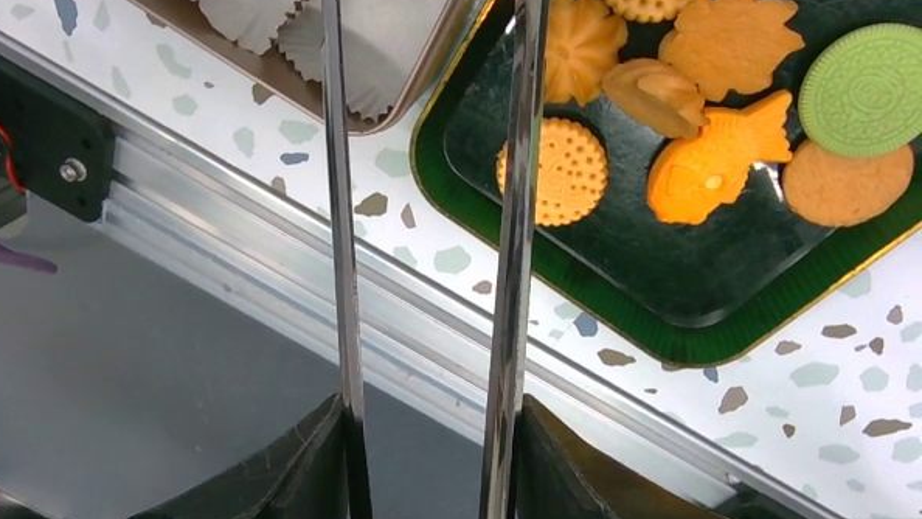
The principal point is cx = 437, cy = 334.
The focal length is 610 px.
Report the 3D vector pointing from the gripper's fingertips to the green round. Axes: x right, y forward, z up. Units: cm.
(15.0, 6.2, 10.3)
